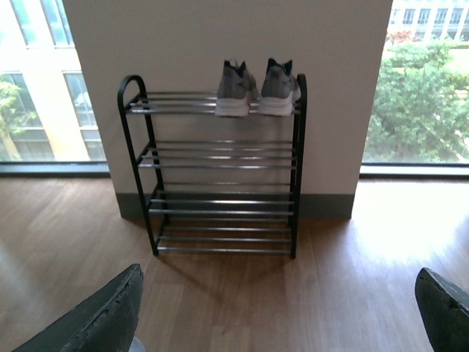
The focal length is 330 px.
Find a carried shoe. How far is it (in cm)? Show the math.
Position in the image: (281, 91)
Edges: (277, 115), (284, 63)
Apparent size = sqrt((284 - 277)**2 + (115 - 63)**2) = 52 px
Real size ~ 11.1 cm
Distance = focal length * real size / apparent size = 330 * 11.1 / 52 = 70.4 cm
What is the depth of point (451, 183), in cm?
142.2
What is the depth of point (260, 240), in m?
1.055
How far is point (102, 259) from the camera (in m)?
1.005
